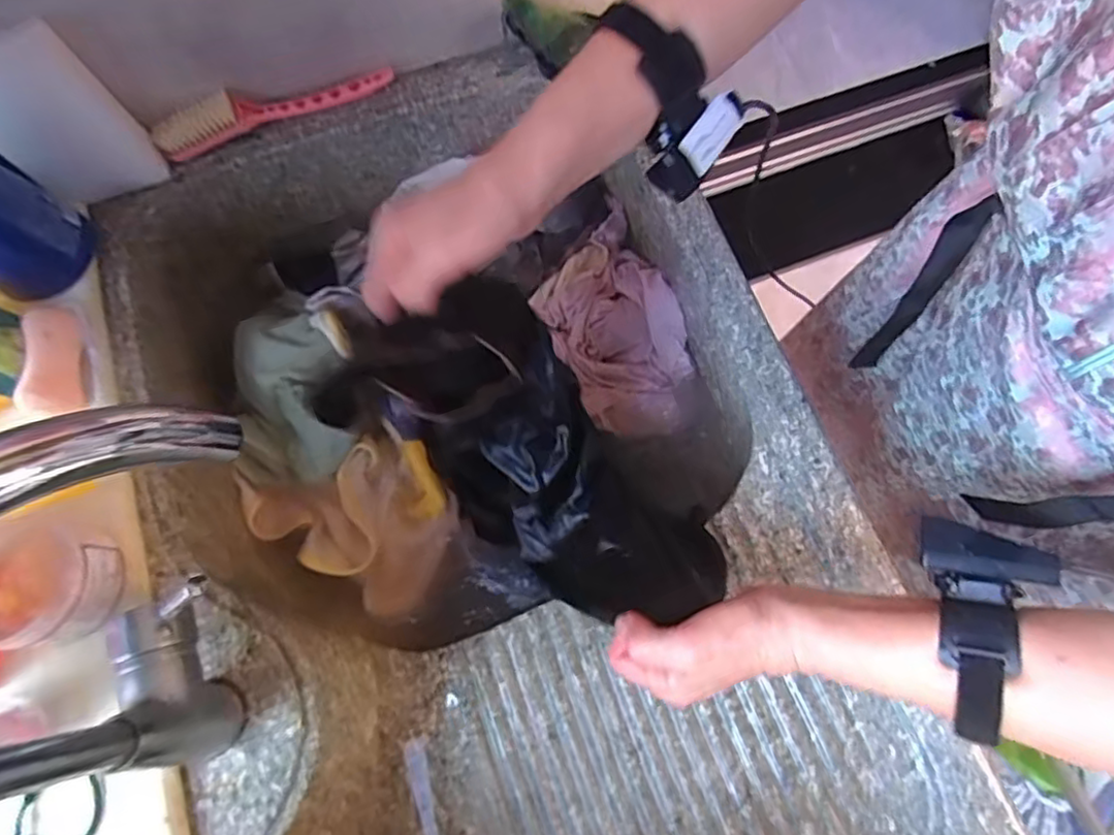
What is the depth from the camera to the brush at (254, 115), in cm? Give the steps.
Opposite edges: (158, 150), (392, 68)
Actual span across the view ≈ 23.0 cm
Span in pixels = √((392 − 158)² + (150 − 68)²) = 248 px
Focal length ≈ 670 px
Depth = focal length × actual span / span in pixels = 670 × 23.0 / 248 = 62.1 cm
